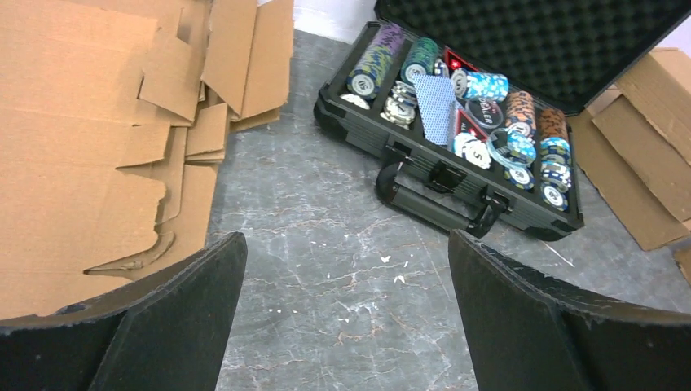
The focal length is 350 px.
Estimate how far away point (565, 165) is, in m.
0.43
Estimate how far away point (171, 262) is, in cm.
26.6
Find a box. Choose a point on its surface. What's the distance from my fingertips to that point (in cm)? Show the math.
Where the fingertips would meet: at (346, 240), depth ≈ 14.9 cm
Box: at (631, 129), depth ≈ 47.7 cm
Forward = object depth − fingertip depth = 47.7 − 14.9 = 32.8 cm
Right of the fingertips ≈ 38.7 cm
Down from the fingertips ≈ -11.0 cm
Distance = √(forward² + right² + down²) = √(32.8² + 38.7² + (-11.0)²) = 51.9 cm
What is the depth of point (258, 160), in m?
0.38
